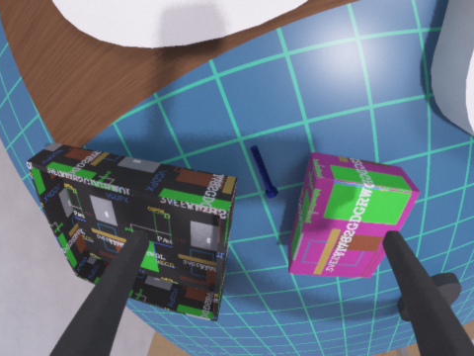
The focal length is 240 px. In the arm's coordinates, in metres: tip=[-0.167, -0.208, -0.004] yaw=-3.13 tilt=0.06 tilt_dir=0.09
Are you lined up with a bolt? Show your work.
Bolt: at (264, 174)
Spot straight below the gripper: (271, 161)
Error right in the picture: about -0.005 m
Error up in the picture: about -0.007 m
Picture right, in the arm's axes = (cos(yaw), sin(yaw)) = (cos(-3.13), sin(-3.13)) = (-1.000, -0.012)
Picture up, in the arm's axes = (-sin(yaw), cos(yaw)) = (0.012, -1.000)
Move = error right * picture right + error up * picture up = -0.005 * (-1.000, -0.012) + (-0.007) * (0.012, -1.000) = (0.005, 0.007) m
Goal = tip + move = (-0.167, -0.208) + (0.005, 0.007) = (-0.162, -0.201) m
Distance to move = sqrt(0.005^2 + 0.007^2) = 0.009 m
Lined up (within 0.02 m)? 0.009 < 0.02, so yes
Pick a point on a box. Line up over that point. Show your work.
Box: at (347, 216)
Spot straight below the gripper: (271, 161)
Error right in the picture: about 0.047 m
Error up in the picture: about -0.019 m
Picture right, in the arm's axes = (cos(yaw), sin(yaw)) = (cos(-3.13), sin(-3.13)) = (-1.000, -0.012)
Picture up, in the arm's axes = (-sin(yaw), cos(yaw)) = (0.012, -1.000)
Move = error right * picture right + error up * picture up = 0.047 * (-1.000, -0.012) + (-0.019) * (0.012, -1.000) = (-0.047, 0.018) m
Goal = tip + move = (-0.167, -0.208) + (-0.047, 0.018) = (-0.214, -0.190) m
Distance to move = sqrt((-0.047)^2 + 0.018^2) = 0.050 m
Lined up already (within 0.02 m)? 0.050 >= 0.02, so no
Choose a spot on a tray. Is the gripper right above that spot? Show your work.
Tray: at (115, 216)
Spot straight below the gripper: (271, 161)
Error right in the picture: about -0.146 m
Error up in the picture: about -0.057 m
Picture right, in the arm's axes = (cos(yaw), sin(yaw)) = (cos(-3.13), sin(-3.13)) = (-1.000, -0.012)
Picture up, in the arm's axes = (-sin(yaw), cos(yaw)) = (0.012, -1.000)
Move = error right * picture right + error up * picture up = -0.146 * (-1.000, -0.012) + (-0.057) * (0.012, -1.000) = (0.145, 0.059) m
Goal = tip + move = (-0.167, -0.208) + (0.145, 0.059) = (-0.022, -0.149) m
Distance to move = sqrt(0.145^2 + 0.059^2) = 0.157 m
Lined up (within 0.02 m)? 0.157 >= 0.02, so no
